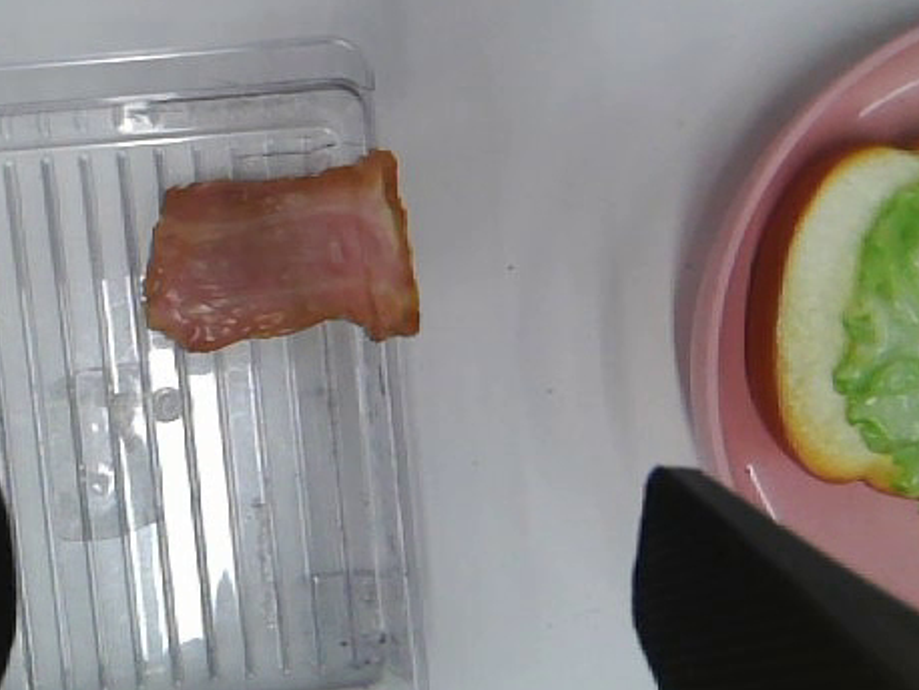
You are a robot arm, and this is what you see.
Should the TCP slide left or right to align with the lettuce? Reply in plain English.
Right for the lettuce.
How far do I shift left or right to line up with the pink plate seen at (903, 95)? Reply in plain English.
6.8 inches right, more or less.
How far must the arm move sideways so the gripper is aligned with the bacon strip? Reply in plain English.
Looks like 0.7 inches left.
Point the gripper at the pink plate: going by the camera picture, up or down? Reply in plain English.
Camera frame says up.
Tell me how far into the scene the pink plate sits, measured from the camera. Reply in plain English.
I'd estimate 11.4 inches.
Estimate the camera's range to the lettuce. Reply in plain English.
The depth is 10.8 inches.
